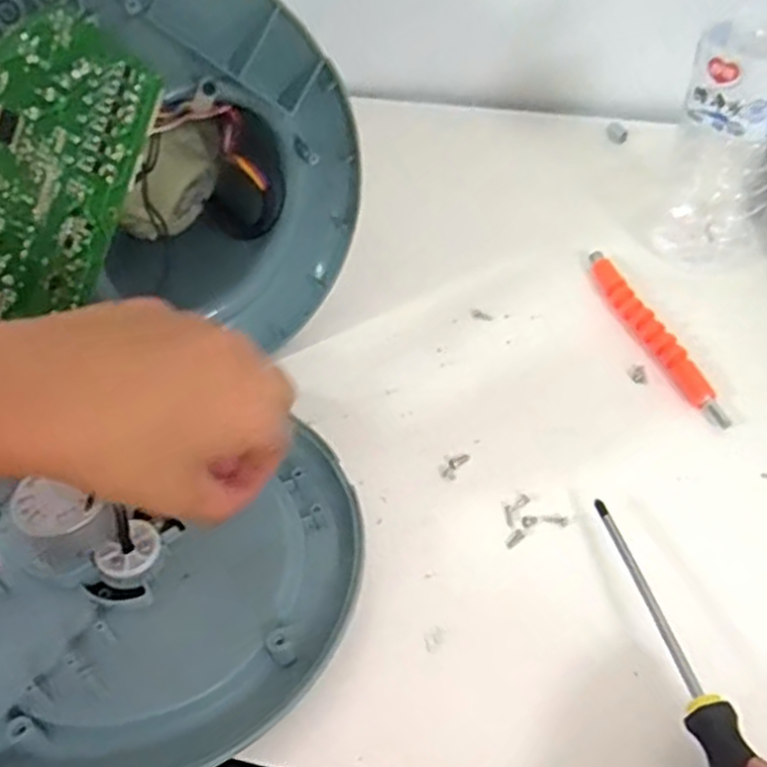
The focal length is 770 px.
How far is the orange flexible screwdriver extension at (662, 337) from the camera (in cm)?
51.4
